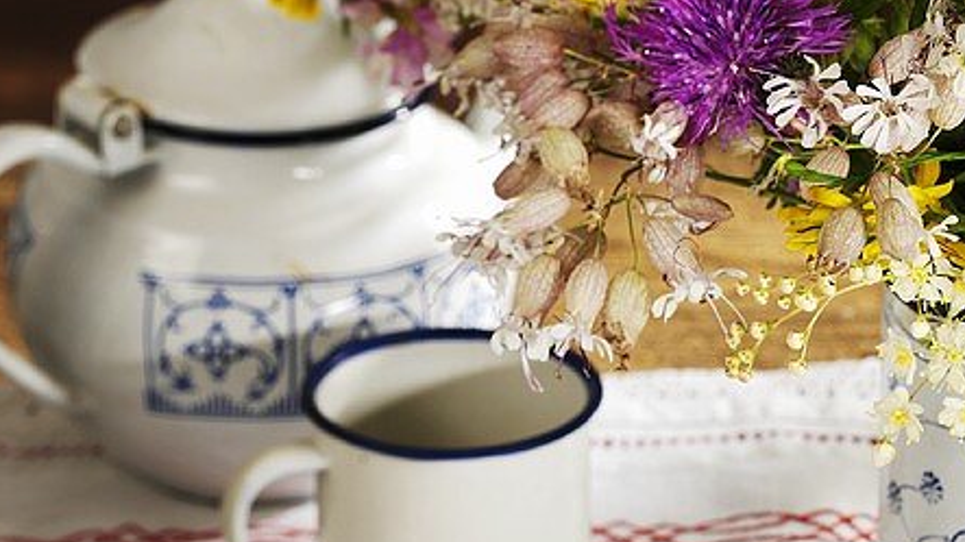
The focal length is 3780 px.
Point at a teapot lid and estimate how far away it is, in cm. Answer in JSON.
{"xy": [234, 62], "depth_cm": 105.9}
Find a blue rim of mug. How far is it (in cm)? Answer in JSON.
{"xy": [443, 456], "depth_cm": 96.4}
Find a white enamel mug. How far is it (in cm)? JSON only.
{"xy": [436, 508], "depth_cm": 97.1}
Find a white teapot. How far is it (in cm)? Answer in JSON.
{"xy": [210, 229], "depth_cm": 104.7}
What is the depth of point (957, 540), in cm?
95.1
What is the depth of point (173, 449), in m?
1.06
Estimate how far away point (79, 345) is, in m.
1.05
